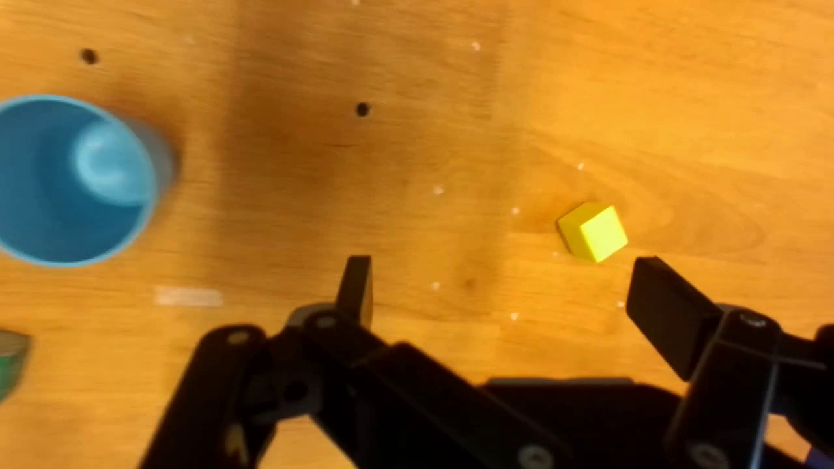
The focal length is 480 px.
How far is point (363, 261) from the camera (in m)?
0.15
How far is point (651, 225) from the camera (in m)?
0.37
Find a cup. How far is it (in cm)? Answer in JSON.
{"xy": [78, 182], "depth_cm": 27.0}
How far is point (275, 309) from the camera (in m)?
0.33
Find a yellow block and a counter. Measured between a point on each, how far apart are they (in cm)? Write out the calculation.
Yellow block: at (593, 231), depth ≈ 33.6 cm
Counter: at (716, 97), depth ≈ 35.6 cm
Offset in the image plane ≈ 14.0 cm
Depth offset = 35.6 - 33.6 = 2.0 cm
Straight-line distance = √(offset in the image plane² + depth offset²) = √(14.0² + 2.0²) = 14.1 cm
